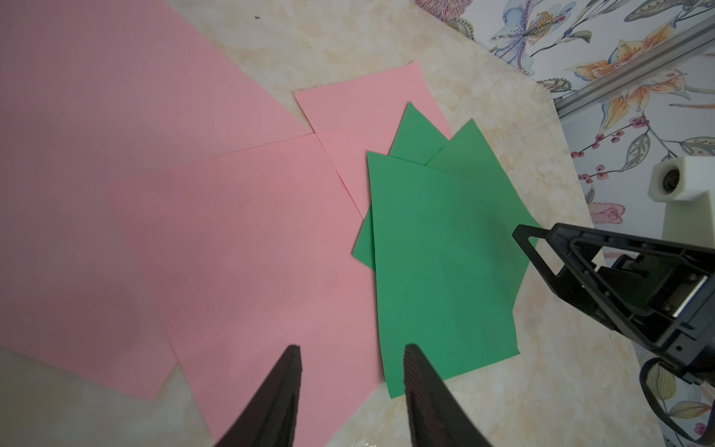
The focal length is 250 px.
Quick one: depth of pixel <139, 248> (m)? 0.136 meters.
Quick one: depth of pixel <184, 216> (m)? 0.150 meters.
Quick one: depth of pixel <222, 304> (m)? 0.149 meters.
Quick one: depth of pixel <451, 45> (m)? 0.384 meters.
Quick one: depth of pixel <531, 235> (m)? 0.266 meters.
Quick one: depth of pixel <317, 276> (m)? 0.184 meters.
